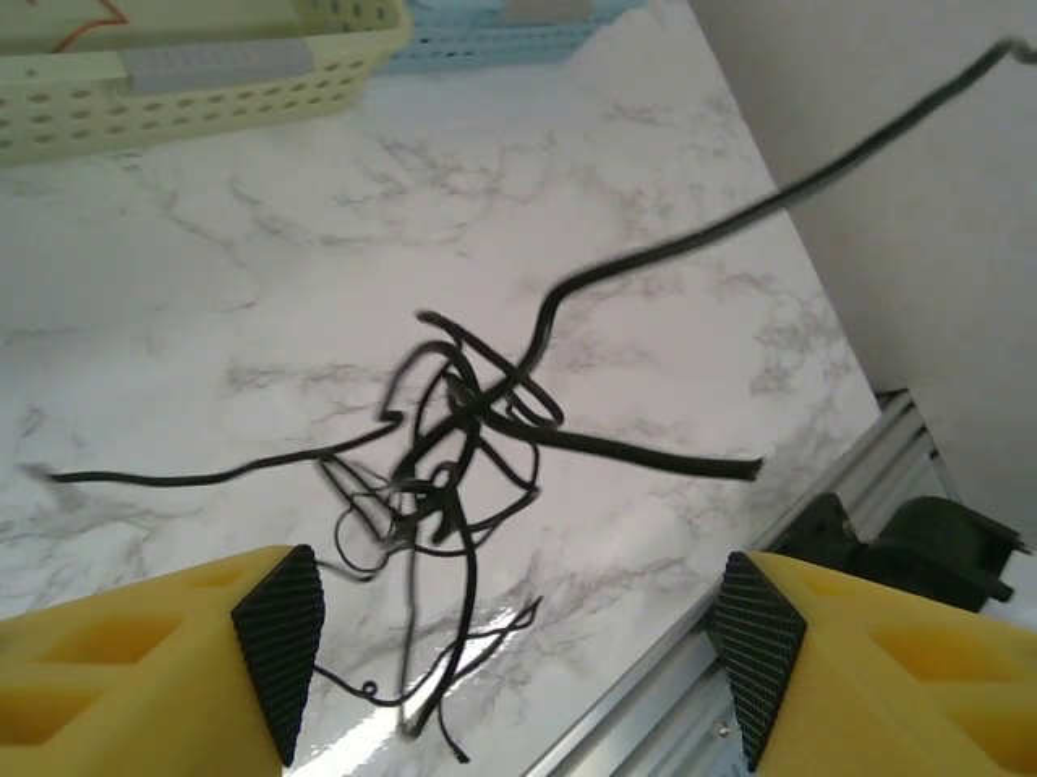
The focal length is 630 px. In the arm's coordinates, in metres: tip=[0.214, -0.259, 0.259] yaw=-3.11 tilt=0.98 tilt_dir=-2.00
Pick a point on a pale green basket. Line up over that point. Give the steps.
Pale green basket: at (253, 63)
Spot straight below the gripper: (234, 590)
Error right in the image ≈ -0.040 m, after correcting for the viewing angle (in raw pixels, the point is right of the landing spot)
Error up in the image ≈ 0.215 m
Image right, in the arm's axes = (cos(yaw), sin(yaw)) = (cos(-3.11), sin(-3.11)) = (-1.000, -0.032)
Image up, in the arm's axes = (-sin(yaw), cos(yaw)) = (0.032, -1.000)
Move = error right × image right + error up × image up = -0.040 × (-1.000, -0.032) + 0.215 × (0.032, -1.000) = (0.047, -0.214) m
New position = tip + move = (0.214, -0.259) + (0.047, -0.214) = (0.261, -0.473) m
Distance to move = √(0.047² + (-0.214)²) = 0.219 m
Already lined up (within 0.02 m)? 0.219 ≥ 0.02, so no
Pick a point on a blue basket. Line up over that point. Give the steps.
Blue basket: at (459, 33)
Spot straight below the gripper: (234, 590)
Error right in the image ≈ 0.071 m
Error up in the image ≈ 0.331 m
Image right, in the arm's axes = (cos(yaw), sin(yaw)) = (cos(-3.11), sin(-3.11)) = (-1.000, -0.032)
Image up, in the arm's axes = (-sin(yaw), cos(yaw)) = (0.032, -1.000)
Move = error right × image right + error up × image up = 0.071 × (-1.000, -0.032) + 0.331 × (0.032, -1.000) = (-0.060, -0.333) m
New position = tip + move = (0.214, -0.259) + (-0.060, -0.333) = (0.154, -0.592) m
Distance to move = √((-0.060)² + (-0.333)²) = 0.338 m
Already lined up (within 0.02 m)? 0.338 ≥ 0.02, so no
